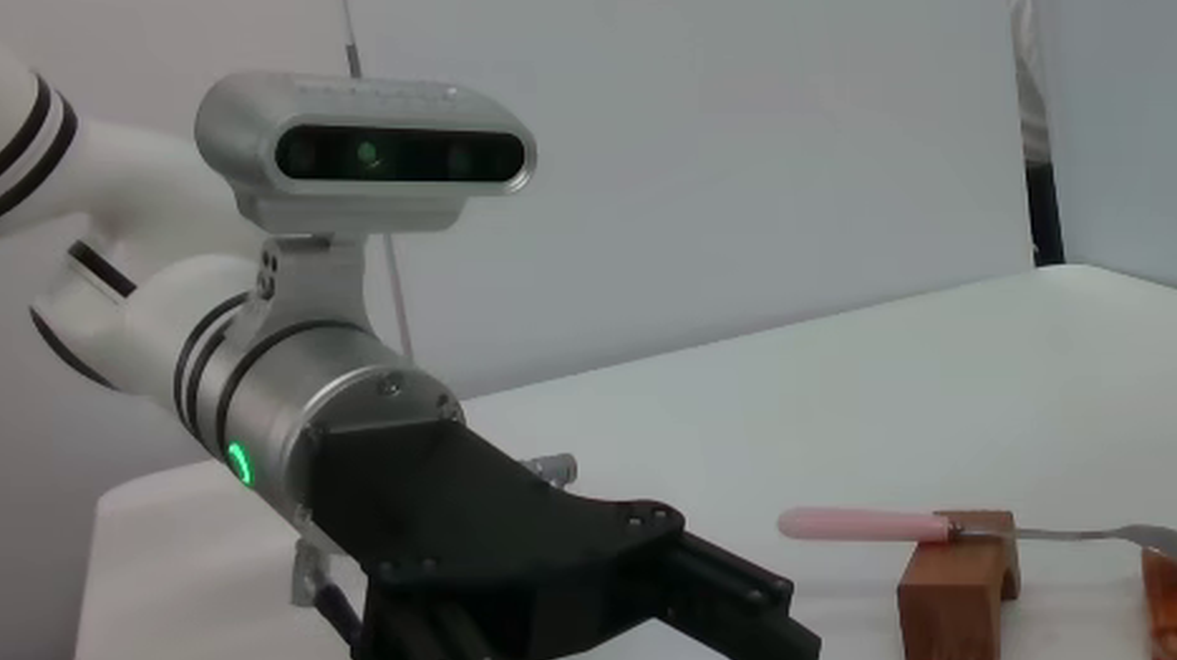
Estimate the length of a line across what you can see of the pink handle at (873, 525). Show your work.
Actual size ≈ 6.1 cm
Edges: (780, 525), (951, 525)
Apparent size = 951 − 780 = 171 px
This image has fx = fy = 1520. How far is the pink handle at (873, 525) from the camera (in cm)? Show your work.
Depth = focal length × actual size / apparent size = 1520 × 6.1 / 171 = 54.2 cm
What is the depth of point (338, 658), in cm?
55.4
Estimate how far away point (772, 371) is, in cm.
84.3
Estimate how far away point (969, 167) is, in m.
0.977
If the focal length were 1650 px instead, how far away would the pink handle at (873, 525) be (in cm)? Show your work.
Depth = focal length × actual size / apparent size = 1650 × 6.1 / 171 = 58.9 cm
